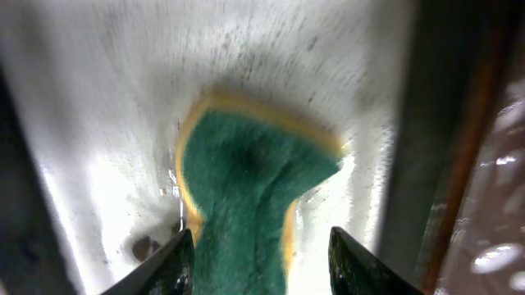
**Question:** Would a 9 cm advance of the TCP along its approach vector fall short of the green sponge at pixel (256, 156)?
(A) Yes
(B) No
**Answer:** (B) No

